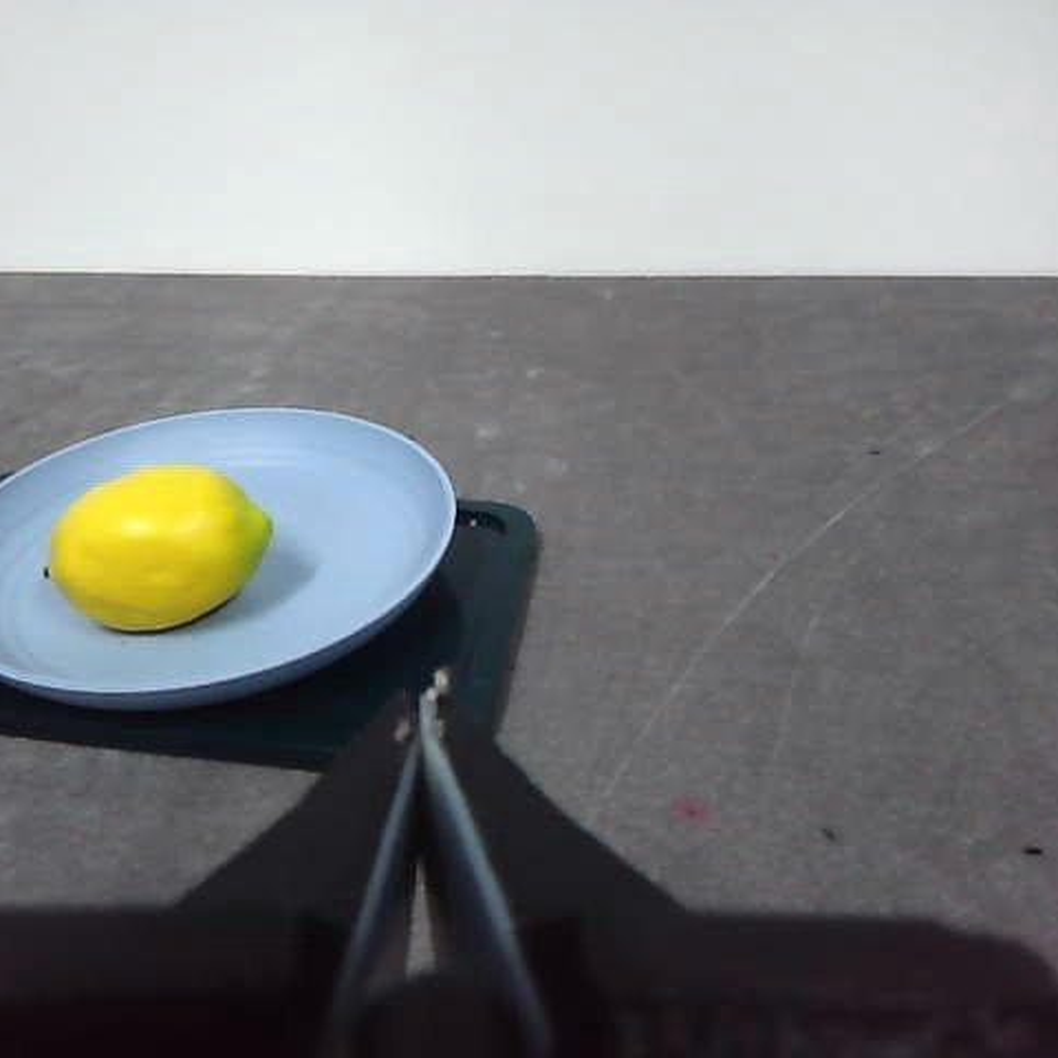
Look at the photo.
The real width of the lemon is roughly 2.7 inches.
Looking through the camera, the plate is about 16.7 inches away.
